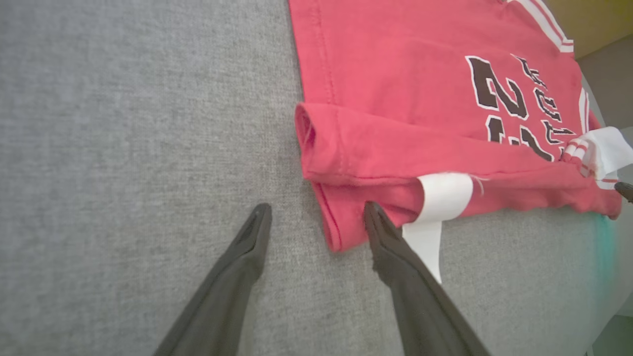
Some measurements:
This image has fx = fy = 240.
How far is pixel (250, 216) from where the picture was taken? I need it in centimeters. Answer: about 9.2 cm
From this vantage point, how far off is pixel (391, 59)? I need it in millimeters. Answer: about 138 mm
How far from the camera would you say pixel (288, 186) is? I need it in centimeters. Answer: about 10.3 cm
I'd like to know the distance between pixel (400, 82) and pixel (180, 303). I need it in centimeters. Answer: about 14.8 cm
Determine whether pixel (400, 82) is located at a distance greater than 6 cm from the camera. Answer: yes
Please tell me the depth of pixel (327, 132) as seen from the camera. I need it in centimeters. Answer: about 9.2 cm
